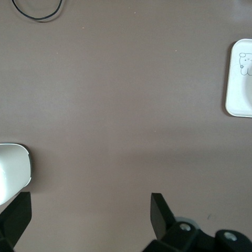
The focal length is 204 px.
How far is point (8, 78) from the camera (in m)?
0.593
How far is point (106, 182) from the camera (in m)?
0.616
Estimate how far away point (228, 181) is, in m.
0.615
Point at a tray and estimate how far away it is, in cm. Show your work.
Pixel: (244, 99)
Opposite edges: (247, 38), (247, 117)
Size in pixels = 117 - 38 = 79 px
Physical size ≈ 22.6 cm
Depth = focal length * physical size / size in pixels = 204 * 22.6 / 79 = 58.4 cm
